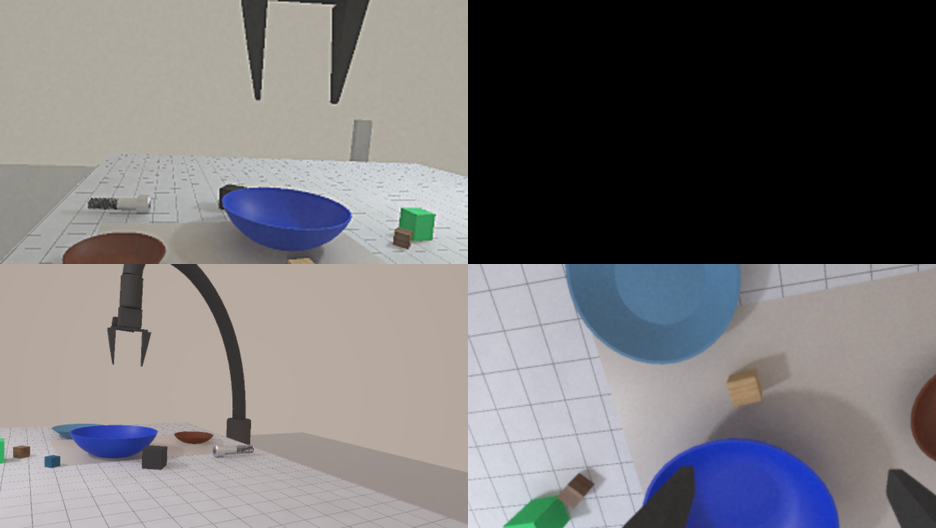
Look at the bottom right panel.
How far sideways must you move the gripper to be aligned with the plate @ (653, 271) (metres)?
It's 0.108 m to the left.
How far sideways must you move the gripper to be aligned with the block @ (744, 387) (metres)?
It's 0.026 m to the left.
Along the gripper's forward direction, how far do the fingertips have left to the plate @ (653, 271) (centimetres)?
19.3 cm more.
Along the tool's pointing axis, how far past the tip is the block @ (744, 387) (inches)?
I'd say 6.7 in.
